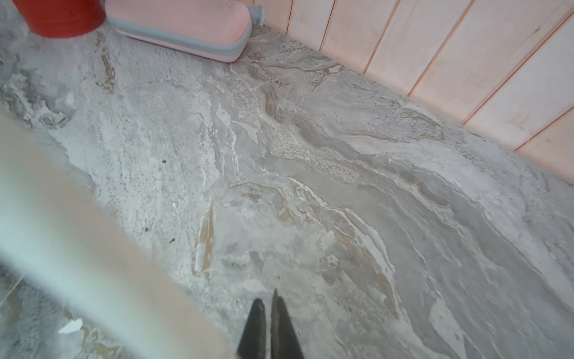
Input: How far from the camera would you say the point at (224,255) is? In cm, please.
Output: About 17.8 centimeters
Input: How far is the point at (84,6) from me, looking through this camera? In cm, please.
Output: About 27.3 centimeters
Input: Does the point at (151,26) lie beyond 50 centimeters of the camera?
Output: No
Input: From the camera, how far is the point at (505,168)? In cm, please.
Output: About 27.3 centimeters
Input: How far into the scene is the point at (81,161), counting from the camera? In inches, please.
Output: About 7.8 inches
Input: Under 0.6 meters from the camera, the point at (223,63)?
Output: Yes
